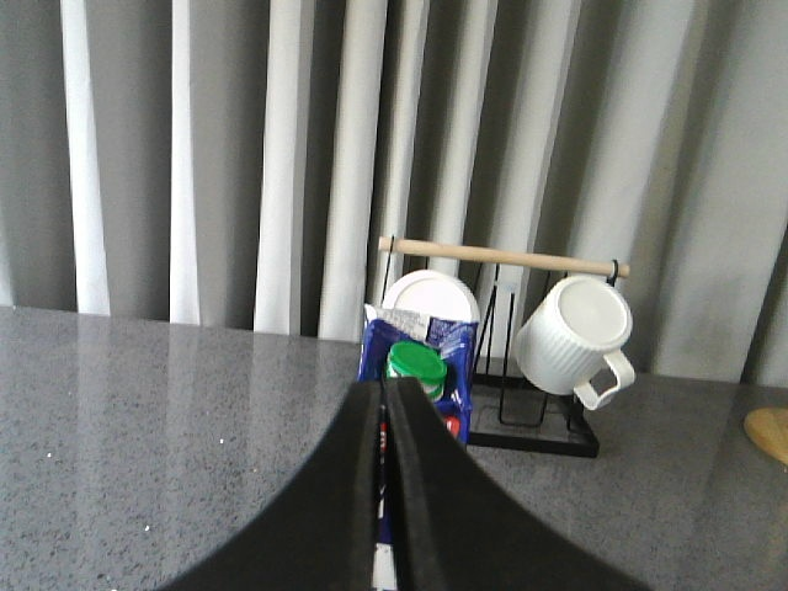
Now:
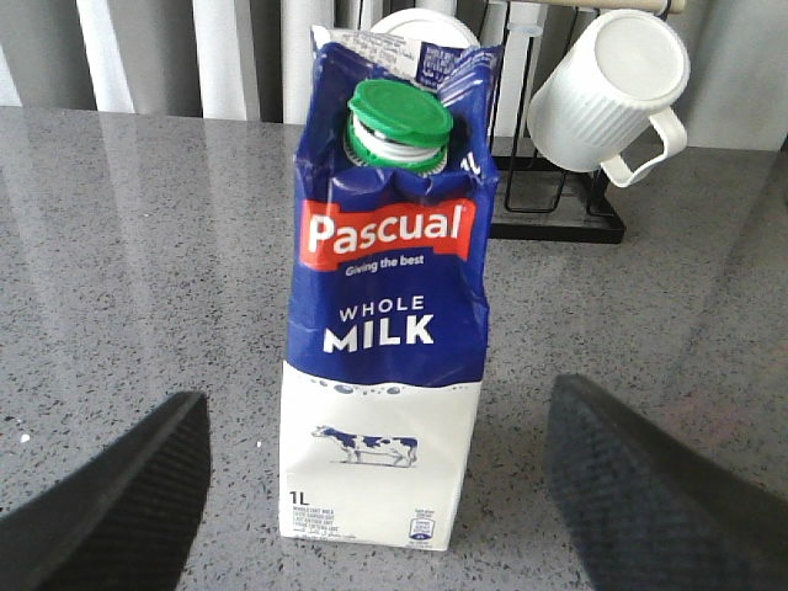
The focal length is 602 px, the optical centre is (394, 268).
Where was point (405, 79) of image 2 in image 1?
[419, 340]
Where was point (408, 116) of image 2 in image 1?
[420, 366]
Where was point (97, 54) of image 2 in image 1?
[180, 281]
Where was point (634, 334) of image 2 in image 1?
[604, 537]
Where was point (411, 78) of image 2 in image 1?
[423, 339]
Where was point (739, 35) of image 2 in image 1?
[689, 288]
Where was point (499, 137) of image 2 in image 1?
[494, 358]
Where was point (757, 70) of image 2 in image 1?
[708, 317]
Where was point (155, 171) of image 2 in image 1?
[215, 376]
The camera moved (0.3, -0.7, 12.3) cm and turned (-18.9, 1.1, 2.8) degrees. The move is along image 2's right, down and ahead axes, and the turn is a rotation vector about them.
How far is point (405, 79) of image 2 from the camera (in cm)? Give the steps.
Match in image 1: (419, 340)
Lens distortion: small
Without the rotation = (419, 340) rotated by (18.9, -1.1, -2.8) degrees = (406, 138)
Parallax in y = 138 − 79 = 59 px
Pixels from centre = 138 − 268 = -130 px
Depth = (focal length × move down − pixels from centre × move ahead) ÷ parallax = (602 × (-0.7) − (-130) × 12.3) ÷ 59 = (-421.4 − (-1599)) ÷ 59 = 1177.6 ÷ 59 = 20.0 cm
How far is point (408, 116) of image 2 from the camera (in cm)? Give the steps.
Match in image 1: (420, 366)
Lens distortion: small
Without the rotation = (420, 366) rotated by (18.9, -1.1, -2.8) degrees = (408, 165)
Parallax in y = 165 − 116 = 49 px
Pixels from centre = 165 − 268 = -103 px
Depth = (focal length × move down − pixels from centre × move ahead) ÷ parallax = (602 × (-0.7) − (-103) × 12.3) ÷ 49 = (-421.4 − (-1266.9)) ÷ 49 = 845.5 ÷ 49 = 17.3 cm
